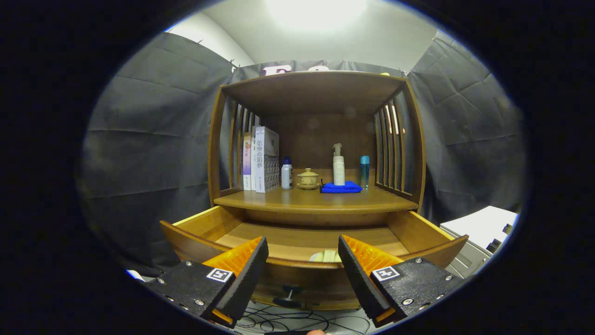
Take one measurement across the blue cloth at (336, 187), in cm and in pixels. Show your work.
Physical size ≈ 12.9 cm
Edges: (322, 187), (360, 187)
Size in pixels = 360 − 322 = 38 px
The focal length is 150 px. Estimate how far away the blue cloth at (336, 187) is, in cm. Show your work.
Depth = focal length × physical size / size in pixels = 150 × 12.9 / 38 = 50.9 cm
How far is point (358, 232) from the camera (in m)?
0.38
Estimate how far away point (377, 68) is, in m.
0.98
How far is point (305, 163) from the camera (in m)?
0.67
